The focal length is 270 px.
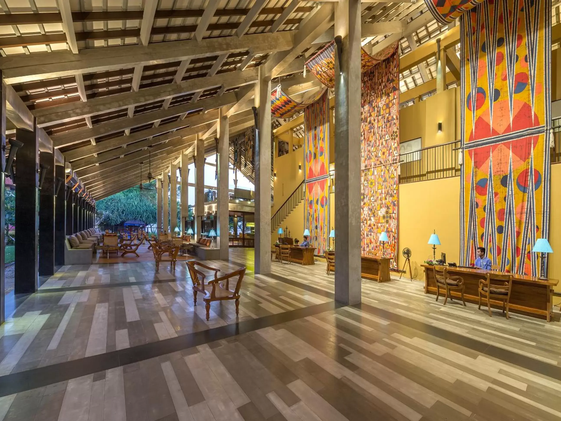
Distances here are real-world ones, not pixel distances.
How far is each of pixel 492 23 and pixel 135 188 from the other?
35525mm

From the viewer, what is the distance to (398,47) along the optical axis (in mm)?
8325

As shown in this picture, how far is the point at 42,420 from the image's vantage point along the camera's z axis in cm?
189

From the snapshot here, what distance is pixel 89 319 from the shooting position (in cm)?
400

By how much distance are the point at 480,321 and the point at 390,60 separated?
7735mm

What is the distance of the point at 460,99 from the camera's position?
6893 mm

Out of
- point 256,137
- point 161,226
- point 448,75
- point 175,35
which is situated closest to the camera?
point 175,35

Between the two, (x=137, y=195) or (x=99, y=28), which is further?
(x=137, y=195)

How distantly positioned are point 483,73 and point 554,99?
2.62 m

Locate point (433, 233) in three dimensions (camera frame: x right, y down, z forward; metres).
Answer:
(4.20, 0.62, 7.59)

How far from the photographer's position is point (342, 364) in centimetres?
281

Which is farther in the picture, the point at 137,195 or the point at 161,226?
the point at 137,195

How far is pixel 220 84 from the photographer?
7597mm

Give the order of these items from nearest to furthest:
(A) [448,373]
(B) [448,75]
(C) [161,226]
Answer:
(A) [448,373] → (B) [448,75] → (C) [161,226]

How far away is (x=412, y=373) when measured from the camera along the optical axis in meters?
2.68

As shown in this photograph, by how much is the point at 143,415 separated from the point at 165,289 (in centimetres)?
422

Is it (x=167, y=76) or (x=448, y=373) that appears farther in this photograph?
(x=167, y=76)

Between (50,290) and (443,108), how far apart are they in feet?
39.3

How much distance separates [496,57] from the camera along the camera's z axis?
6.27 metres

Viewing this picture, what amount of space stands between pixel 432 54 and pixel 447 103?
256 centimetres

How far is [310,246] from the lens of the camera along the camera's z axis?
1039 cm

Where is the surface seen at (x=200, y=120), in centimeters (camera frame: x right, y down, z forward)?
(-330, -369, 1108)

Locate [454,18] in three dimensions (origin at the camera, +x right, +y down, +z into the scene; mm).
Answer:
(3752, -4151, 5966)
